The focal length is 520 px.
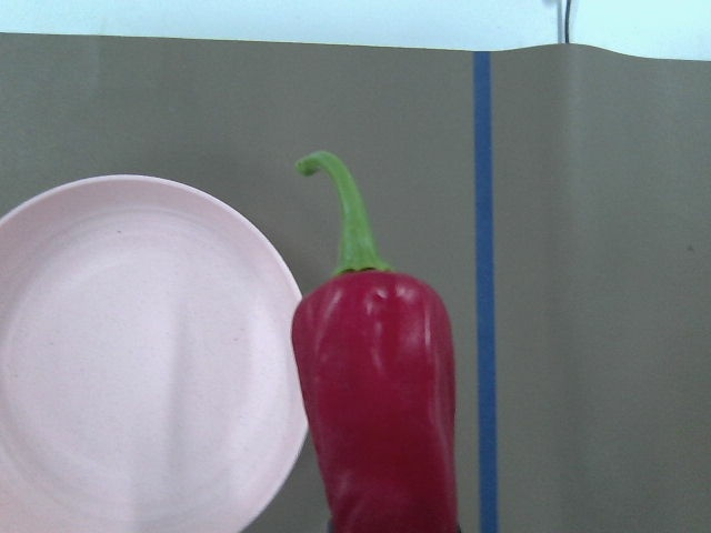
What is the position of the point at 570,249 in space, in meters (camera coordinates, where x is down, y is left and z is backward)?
(-0.011, -0.122, -0.293)

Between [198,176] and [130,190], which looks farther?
[198,176]

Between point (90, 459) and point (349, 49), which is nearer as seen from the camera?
point (90, 459)

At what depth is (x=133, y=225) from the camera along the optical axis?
0.285 m

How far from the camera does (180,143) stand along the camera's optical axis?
30.3 cm

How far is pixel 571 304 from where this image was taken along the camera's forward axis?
0.290 meters

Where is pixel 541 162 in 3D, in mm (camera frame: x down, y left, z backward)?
(-61, -107, -298)

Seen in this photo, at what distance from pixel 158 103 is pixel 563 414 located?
0.967 feet

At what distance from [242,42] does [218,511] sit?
0.872 ft

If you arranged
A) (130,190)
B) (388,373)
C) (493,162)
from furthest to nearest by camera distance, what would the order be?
1. (493,162)
2. (130,190)
3. (388,373)

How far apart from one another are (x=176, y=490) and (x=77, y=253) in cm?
13.9

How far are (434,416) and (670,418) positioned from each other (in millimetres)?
234

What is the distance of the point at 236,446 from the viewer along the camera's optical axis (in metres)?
0.276

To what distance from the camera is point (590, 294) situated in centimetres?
29.1

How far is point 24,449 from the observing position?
0.270 meters

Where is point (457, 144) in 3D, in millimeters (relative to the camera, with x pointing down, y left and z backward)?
(-72, -59, -300)

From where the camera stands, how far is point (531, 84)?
0.303 m

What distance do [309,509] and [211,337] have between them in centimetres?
10.7

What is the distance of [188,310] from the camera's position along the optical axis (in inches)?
11.18

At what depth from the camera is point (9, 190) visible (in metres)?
0.301

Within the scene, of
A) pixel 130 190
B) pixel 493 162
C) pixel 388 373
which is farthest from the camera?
pixel 493 162

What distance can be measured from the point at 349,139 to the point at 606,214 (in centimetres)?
15.4
